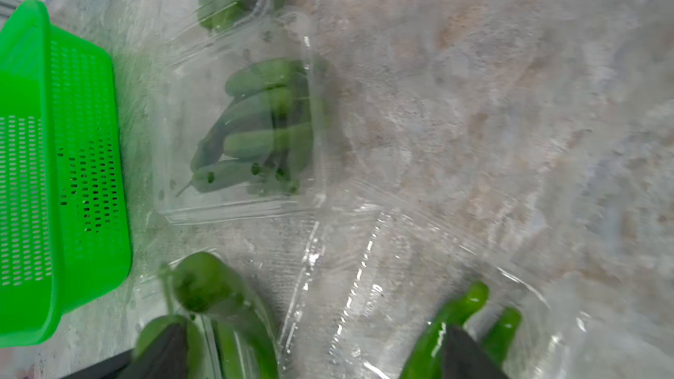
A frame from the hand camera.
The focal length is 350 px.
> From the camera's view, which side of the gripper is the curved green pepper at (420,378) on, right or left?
Right.
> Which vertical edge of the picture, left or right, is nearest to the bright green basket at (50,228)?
Left.
